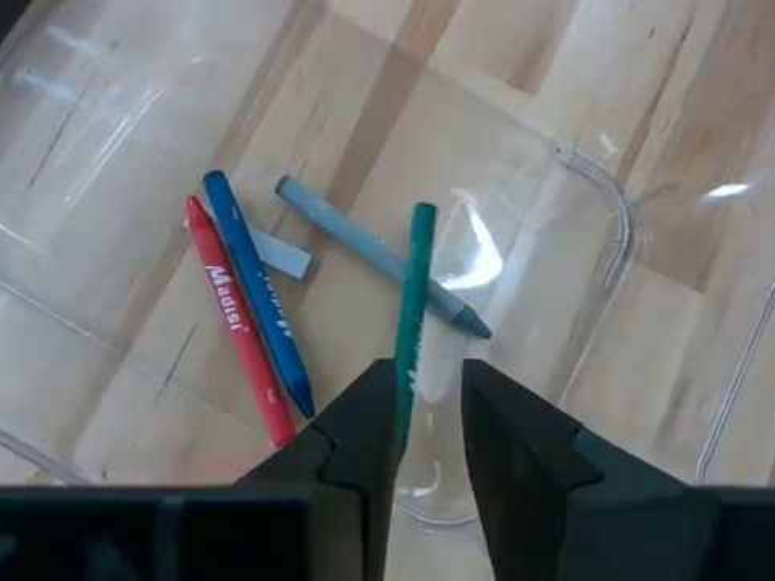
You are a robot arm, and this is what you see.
lateral offset of the red crayon near <239, 330> from the gripper fingers? In cm, please. Number only. Use signs: + is left.
=> 5.9
Gripper-to-grey-blue crayon near <352, 244> alignment offset, please. In cm, please. Number only. Positive means left and up.
=> (2.3, 1.0)
Is the blue crayon near <257, 299> less than 5 centimetres from where the fingers end? (Y/N)
=> N
How far does the TCP still need to travel forward to reach the level of the grey-blue crayon near <352, 244>? In cm, please. Number only.
=> 8.1
Where is the green crayon near <415, 307> left-right relative to the gripper fingers, and how far? In cm, please. Number only. Use signs: + is left.
=> 0.2
